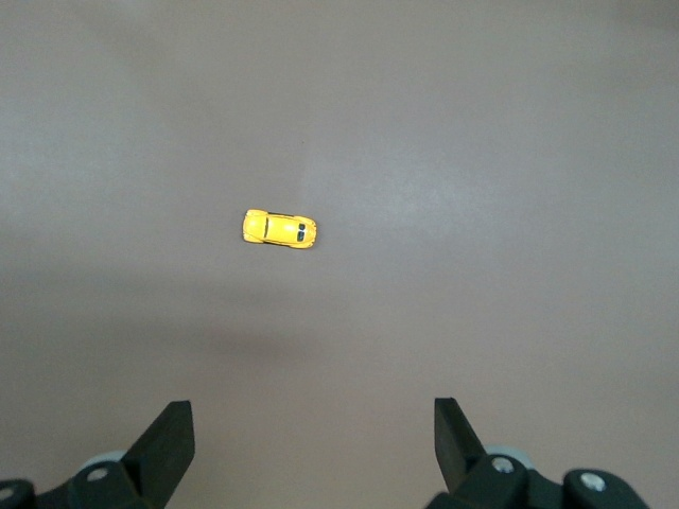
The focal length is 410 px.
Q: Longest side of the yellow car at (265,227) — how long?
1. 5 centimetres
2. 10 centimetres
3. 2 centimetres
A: 2.
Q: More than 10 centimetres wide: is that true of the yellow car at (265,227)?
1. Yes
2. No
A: 2.
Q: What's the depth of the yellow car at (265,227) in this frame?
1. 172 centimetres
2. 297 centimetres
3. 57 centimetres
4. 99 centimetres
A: 3.
